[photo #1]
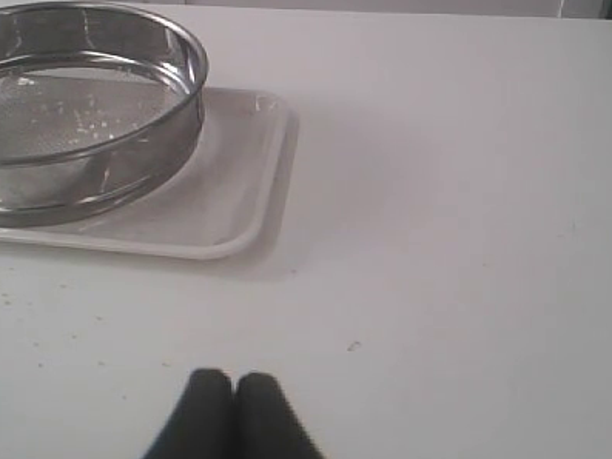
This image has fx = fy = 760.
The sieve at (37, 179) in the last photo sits 40.5 centimetres from the camera.
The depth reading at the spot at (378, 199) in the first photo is 46.7 centimetres.
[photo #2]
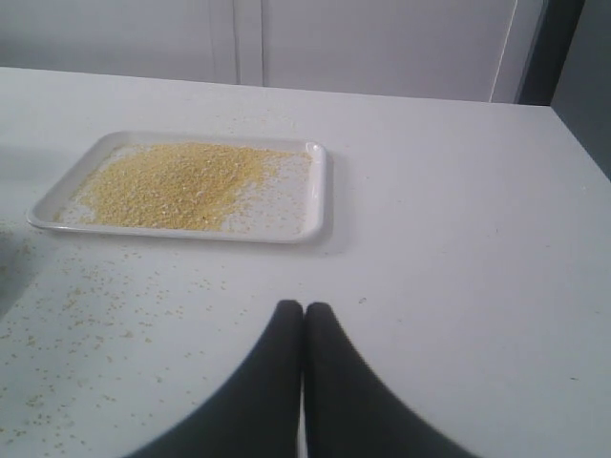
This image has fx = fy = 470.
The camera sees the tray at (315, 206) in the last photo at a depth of 45.9 centimetres.
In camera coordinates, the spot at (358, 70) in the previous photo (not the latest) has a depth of 60.6 centimetres.
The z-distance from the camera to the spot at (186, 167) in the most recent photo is 51.2 centimetres.
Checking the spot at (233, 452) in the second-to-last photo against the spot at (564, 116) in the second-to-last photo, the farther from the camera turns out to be the spot at (564, 116) in the second-to-last photo.
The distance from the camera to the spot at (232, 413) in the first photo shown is 10.3 centimetres.
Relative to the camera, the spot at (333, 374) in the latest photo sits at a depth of 8.2 centimetres.
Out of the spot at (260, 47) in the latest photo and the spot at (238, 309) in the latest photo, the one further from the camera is the spot at (260, 47) in the latest photo.
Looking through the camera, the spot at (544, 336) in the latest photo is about 33.5 centimetres away.
